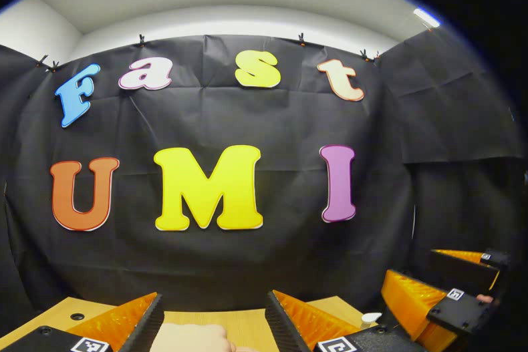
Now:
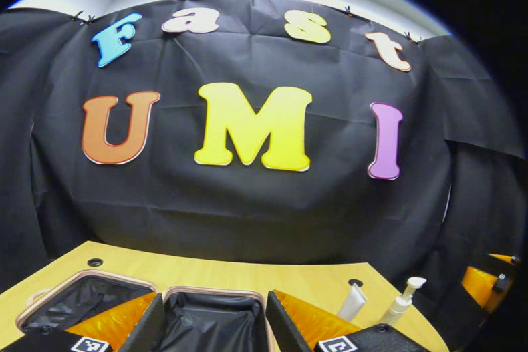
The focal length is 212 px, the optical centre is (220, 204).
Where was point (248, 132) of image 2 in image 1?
[202, 197]
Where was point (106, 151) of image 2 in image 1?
[75, 218]
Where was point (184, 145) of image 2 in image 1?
[145, 213]
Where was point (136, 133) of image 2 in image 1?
[100, 201]
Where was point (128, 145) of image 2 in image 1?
[94, 213]
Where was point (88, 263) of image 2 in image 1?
[71, 317]
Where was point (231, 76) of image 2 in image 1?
[183, 139]
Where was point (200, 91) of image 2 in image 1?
[155, 157]
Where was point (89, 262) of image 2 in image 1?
[73, 316]
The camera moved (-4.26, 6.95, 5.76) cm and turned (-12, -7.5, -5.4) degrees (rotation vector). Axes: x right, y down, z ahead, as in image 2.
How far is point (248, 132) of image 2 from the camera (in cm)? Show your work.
Match in image 1: (202, 197)
Lens distortion: too large to triangulate
Depth ≈ 56.1 cm
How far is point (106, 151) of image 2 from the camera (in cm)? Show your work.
Match in image 1: (75, 218)
Lens distortion: too large to triangulate
Depth ≈ 60.2 cm
